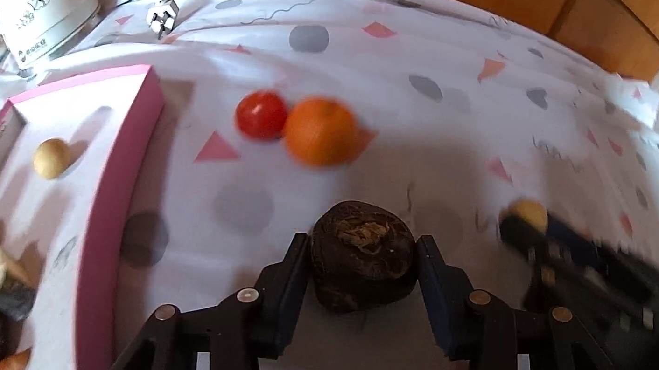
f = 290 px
### Which one is closer to the lens, the red tomato located at (261, 115) or the dark brown wrinkled fruit located at (362, 271), in this image?
the dark brown wrinkled fruit

### Grasp planning: width of the dark brown wrinkled fruit located at (362, 271)?
about 0.040 m

### depth of the pink tray located at (117, 176)
about 0.098 m

